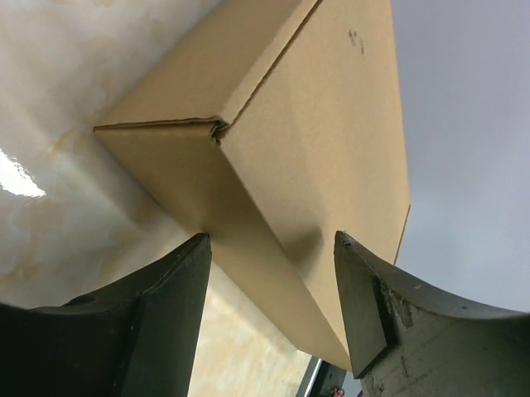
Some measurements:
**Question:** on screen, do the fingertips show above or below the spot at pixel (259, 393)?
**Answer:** Above

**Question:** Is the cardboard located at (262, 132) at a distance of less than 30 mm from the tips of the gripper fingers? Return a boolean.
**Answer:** False

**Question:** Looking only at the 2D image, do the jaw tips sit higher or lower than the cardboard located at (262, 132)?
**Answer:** Lower

